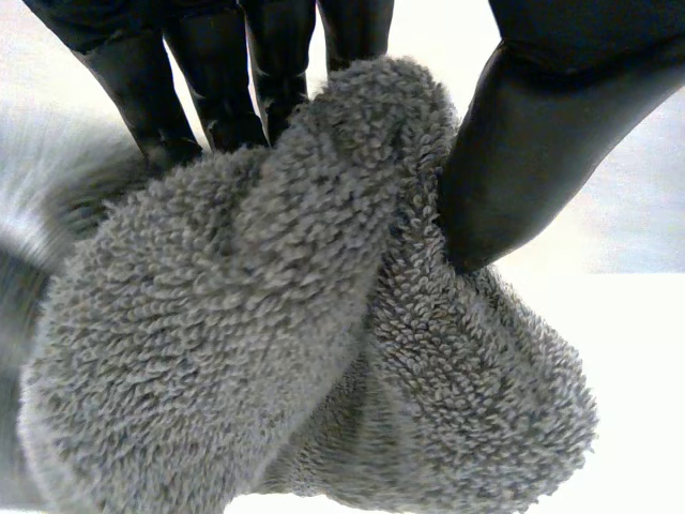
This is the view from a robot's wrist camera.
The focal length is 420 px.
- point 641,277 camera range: 87.2 centimetres
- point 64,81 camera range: 56.9 centimetres
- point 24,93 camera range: 55.5 centimetres
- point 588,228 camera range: 84.2 centimetres
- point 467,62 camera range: 77.6 centimetres
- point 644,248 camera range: 88.7 centimetres
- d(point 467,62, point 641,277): 57.3 centimetres
